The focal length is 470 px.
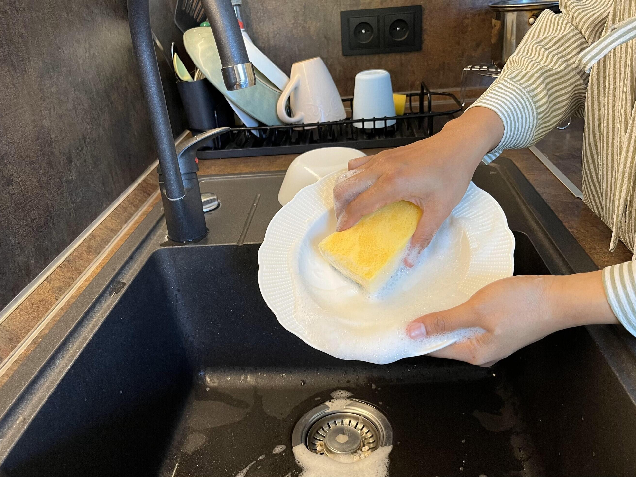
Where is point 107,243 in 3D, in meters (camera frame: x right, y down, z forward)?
(-0.35, 0.01, 0.79)

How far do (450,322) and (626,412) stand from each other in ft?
0.56

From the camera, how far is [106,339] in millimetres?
597

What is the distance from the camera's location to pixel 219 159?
105 cm

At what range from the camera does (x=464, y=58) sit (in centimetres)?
122

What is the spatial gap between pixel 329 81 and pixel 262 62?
16 centimetres

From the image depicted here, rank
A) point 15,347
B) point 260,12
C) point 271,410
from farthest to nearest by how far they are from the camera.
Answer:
point 260,12 > point 271,410 > point 15,347

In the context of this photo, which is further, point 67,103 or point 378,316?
point 67,103

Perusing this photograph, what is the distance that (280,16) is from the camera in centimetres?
120

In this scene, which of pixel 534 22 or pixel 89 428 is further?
pixel 534 22

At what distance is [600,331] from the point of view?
49 cm

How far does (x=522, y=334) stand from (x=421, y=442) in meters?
0.26

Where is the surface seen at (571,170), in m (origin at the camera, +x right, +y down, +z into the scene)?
(0.45, -0.12, 0.84)

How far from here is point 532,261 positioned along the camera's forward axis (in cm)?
67

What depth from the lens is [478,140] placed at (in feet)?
2.09

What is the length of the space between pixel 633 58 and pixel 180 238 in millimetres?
652

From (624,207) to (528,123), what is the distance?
176 millimetres

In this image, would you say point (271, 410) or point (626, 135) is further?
point (271, 410)

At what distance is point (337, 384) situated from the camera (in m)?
0.77

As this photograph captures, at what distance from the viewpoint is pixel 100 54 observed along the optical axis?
2.79 ft

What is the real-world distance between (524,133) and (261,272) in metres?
0.43

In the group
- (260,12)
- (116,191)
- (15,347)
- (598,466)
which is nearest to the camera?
(598,466)

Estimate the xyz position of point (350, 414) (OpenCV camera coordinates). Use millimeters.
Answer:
(48, 266, 716)
